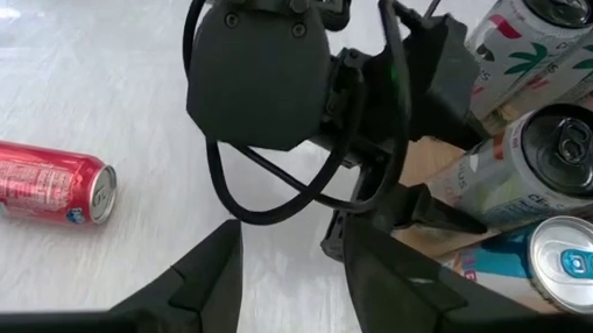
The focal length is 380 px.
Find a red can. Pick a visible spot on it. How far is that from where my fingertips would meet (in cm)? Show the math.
Where the fingertips would meet: at (293, 246), depth ≈ 10.9 cm
Red can: at (14, 179), depth ≈ 31.1 cm
Ahead = object depth − fingertip depth = 31.1 − 10.9 = 20.2 cm
Right of the fingertips ≈ -21.0 cm
Down from the fingertips ≈ -2.0 cm
Straight-line distance = √(ahead² + right² + down²) = √(20.2² + (-21.0)² + (-2.0)²) = 29.2 cm
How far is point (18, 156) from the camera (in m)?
0.319
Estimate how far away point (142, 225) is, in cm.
38.1
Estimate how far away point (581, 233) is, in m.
0.210
